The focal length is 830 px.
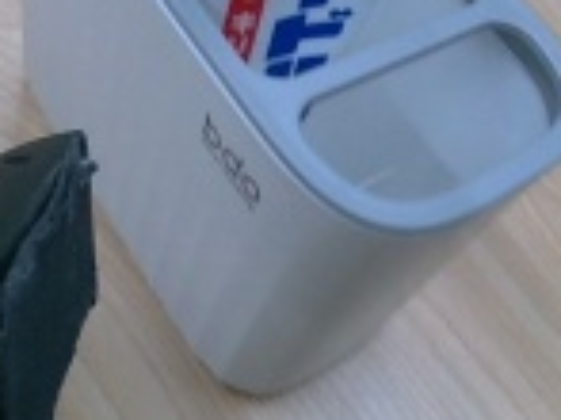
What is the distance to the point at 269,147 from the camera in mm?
157

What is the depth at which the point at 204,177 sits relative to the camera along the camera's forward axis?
186mm

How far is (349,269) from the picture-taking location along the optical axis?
0.568 feet

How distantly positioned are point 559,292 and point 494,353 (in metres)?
0.038

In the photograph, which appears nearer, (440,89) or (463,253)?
(440,89)

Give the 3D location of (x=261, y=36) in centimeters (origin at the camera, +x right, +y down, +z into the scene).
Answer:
(-0.4, -3.7, 17.5)

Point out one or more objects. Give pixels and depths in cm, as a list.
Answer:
- holder [227,166]: 17.4 cm

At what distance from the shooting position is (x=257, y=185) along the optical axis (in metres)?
0.168

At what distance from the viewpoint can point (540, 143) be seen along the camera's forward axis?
0.175 metres

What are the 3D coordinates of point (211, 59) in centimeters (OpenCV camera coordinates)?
(-1.3, -3.0, 16.0)

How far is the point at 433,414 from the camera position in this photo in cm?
25.9

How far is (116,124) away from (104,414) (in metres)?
0.080

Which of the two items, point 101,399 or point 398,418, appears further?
point 398,418

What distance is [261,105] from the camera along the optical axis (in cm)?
15.7

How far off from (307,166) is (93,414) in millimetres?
114

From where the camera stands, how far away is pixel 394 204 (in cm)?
15.7

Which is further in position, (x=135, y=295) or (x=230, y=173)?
(x=135, y=295)

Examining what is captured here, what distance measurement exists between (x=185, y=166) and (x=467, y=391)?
0.128 m
